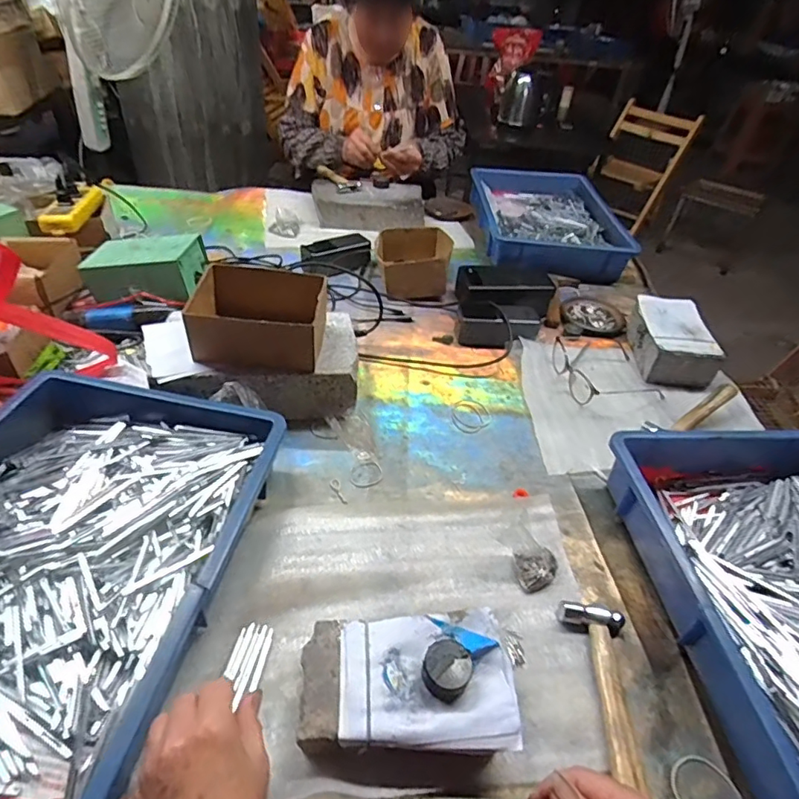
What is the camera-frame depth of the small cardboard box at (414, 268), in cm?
97.4
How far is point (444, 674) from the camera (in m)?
0.41
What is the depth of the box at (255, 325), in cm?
65.0
